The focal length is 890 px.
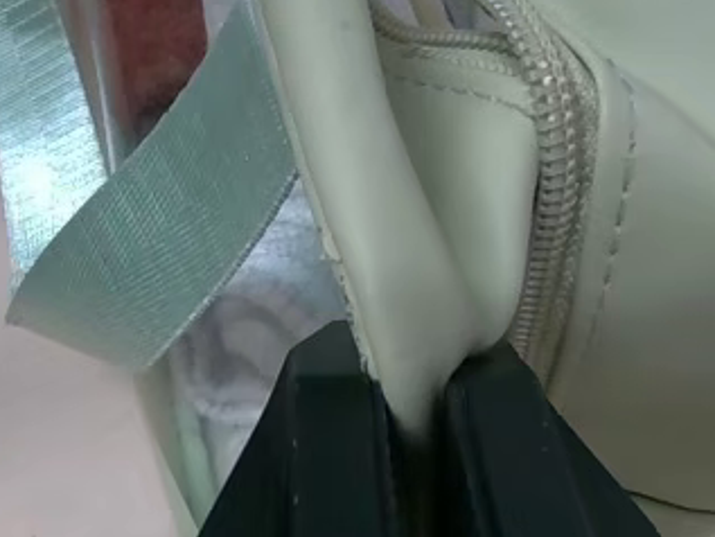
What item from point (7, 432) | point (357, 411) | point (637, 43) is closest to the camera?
point (357, 411)

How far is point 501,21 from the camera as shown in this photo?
91mm

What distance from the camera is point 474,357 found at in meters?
0.082

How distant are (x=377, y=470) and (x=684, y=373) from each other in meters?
0.054

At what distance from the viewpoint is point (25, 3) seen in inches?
6.64

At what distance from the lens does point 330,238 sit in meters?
0.081

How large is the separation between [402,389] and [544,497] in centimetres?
1.5

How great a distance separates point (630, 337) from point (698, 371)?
0.015m

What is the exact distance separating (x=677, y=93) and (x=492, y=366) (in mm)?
42

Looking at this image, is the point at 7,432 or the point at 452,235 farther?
the point at 7,432

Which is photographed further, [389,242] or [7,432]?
[7,432]

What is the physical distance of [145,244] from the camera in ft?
0.447

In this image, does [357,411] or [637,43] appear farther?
[637,43]

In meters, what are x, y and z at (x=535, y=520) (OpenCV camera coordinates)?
(0.013, 0.018, 0.065)

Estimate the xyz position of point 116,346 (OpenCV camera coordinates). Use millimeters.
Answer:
(-41, 13, 149)

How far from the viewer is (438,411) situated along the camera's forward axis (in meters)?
0.077

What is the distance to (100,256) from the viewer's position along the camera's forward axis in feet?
0.458

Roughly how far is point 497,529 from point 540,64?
4.6 cm

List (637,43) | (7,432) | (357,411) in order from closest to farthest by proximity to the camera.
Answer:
1. (357,411)
2. (637,43)
3. (7,432)

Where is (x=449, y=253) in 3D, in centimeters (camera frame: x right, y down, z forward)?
(0.8, -0.1, 8.2)

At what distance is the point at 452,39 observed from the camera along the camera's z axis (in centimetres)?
9.6

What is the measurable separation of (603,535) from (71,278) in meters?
0.101

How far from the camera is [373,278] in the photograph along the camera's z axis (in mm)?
76
